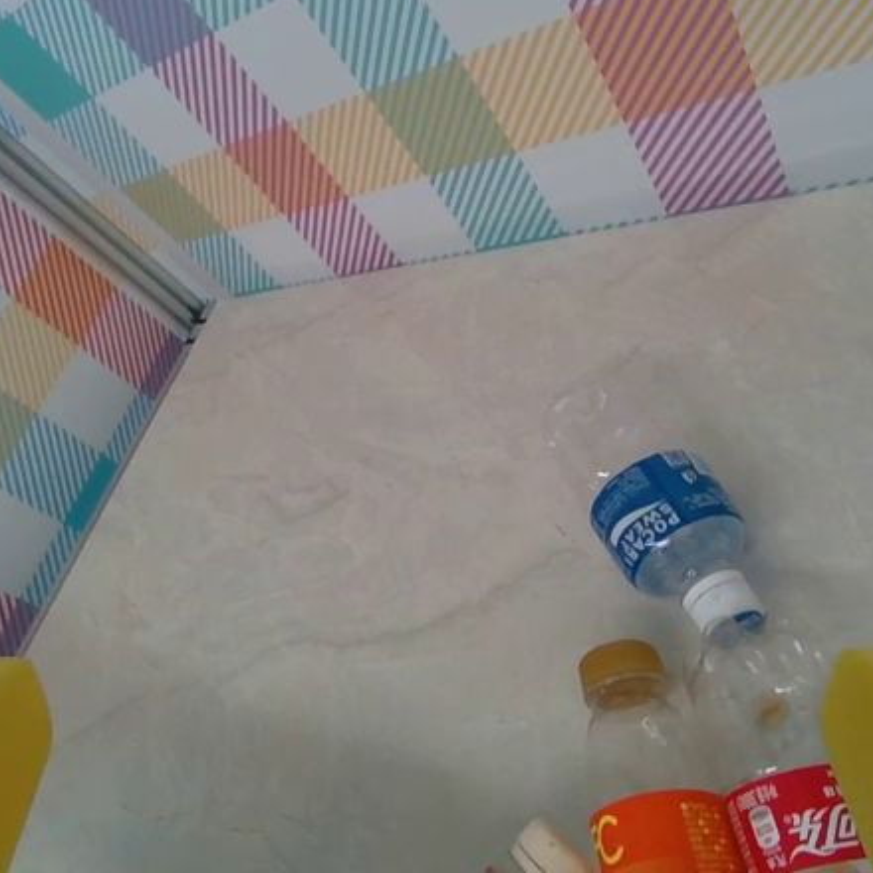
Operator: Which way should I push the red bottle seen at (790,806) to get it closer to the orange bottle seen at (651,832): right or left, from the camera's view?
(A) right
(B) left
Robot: B
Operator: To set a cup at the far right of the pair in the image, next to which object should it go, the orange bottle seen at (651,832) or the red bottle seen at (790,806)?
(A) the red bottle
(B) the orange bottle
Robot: A
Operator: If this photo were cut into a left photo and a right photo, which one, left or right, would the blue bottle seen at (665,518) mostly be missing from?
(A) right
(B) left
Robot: B
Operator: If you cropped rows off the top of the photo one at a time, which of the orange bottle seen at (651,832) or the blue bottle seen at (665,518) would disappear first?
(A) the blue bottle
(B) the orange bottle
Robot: A
